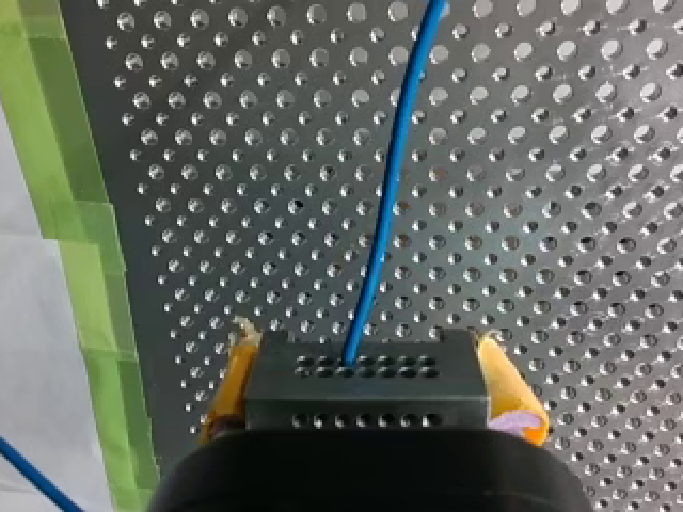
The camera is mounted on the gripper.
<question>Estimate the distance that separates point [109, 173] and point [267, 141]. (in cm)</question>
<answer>9.9 cm</answer>
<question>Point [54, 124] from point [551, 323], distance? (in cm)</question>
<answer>30.7 cm</answer>
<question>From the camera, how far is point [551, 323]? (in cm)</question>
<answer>37.2 cm</answer>
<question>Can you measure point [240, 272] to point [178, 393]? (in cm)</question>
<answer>11.2 cm</answer>
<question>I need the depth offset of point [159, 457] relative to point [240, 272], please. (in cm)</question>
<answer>8.3 cm</answer>
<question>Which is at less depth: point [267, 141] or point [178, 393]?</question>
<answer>point [267, 141]</answer>
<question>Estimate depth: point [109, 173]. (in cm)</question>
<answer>37.9 cm</answer>
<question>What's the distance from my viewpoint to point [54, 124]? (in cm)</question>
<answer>37.1 cm</answer>
